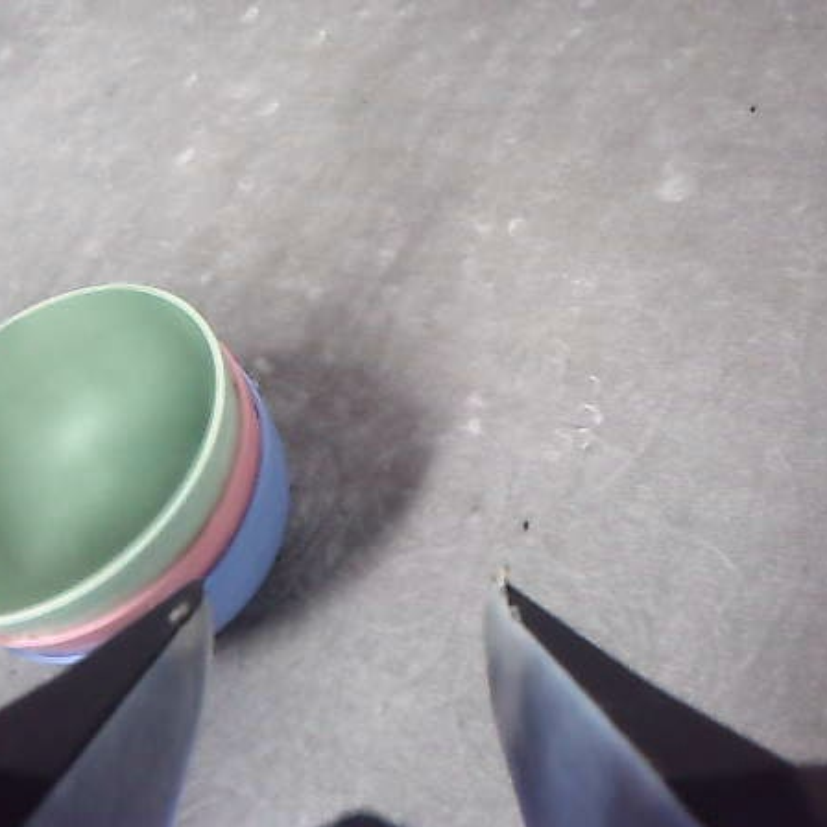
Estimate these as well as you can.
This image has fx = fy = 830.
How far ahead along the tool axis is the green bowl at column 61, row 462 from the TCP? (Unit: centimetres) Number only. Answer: 25.5
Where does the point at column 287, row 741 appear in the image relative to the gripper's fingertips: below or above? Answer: below
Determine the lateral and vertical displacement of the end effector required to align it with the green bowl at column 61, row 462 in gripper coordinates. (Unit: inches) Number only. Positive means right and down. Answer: -5.4, 3.3
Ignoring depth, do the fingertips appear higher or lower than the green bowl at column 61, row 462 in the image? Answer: lower
